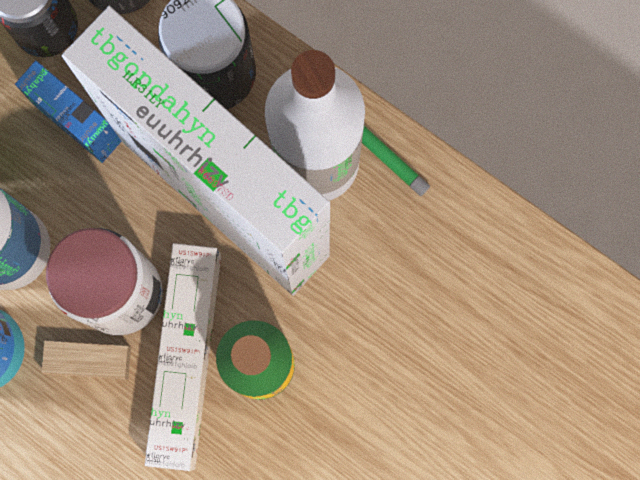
1. Estimate the distance from the camera to the bottle at (317, 122). Tell me briefly.
Depth: 98.0 centimetres.
2. Can you tell if the spot at pixel (269, 7) is more than 400 centimetres away from the camera? Write 1 for yes and 0 for no.
0
3. How far away from the viewer does the spot at pixel (395, 173) sit? Tell me briefly.
Somewhere near 120.0 centimetres.
4. distance the bottle at (317, 122) and the spot at pixel (395, 173)
Answer in a sentence.
I'd say 23.3 centimetres.
5. Which sits further from the lens, the box at (183, 357) or the spot at pixel (295, 216)? Tell me briefly.
the box at (183, 357)
6. the depth at the spot at pixel (365, 130)? Tell me briefly.
Close to 120.1 centimetres.
